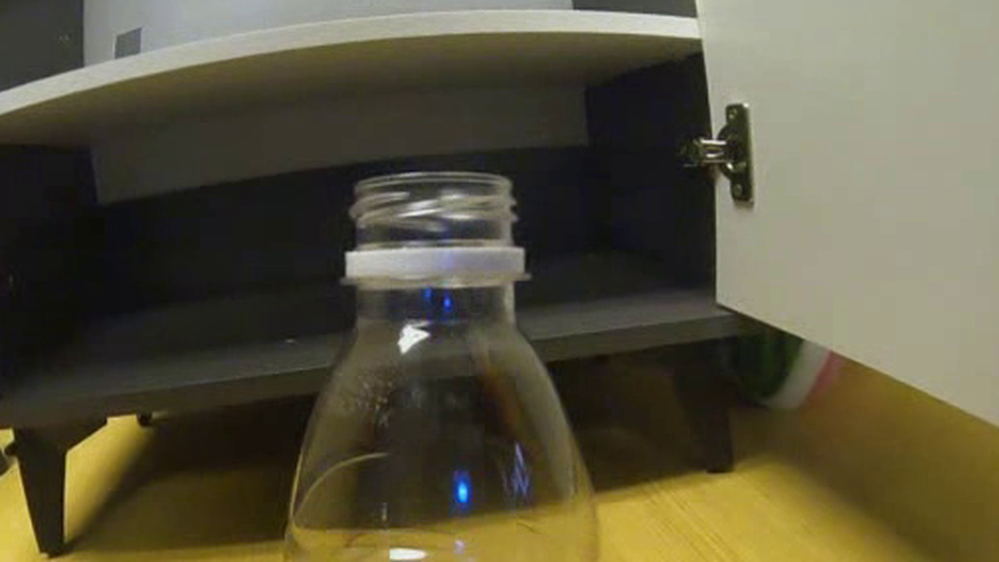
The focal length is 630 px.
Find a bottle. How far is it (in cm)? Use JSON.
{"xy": [440, 521], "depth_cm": 10.0}
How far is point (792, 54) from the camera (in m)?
0.23
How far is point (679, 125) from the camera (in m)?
0.37
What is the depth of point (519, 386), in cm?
10.8
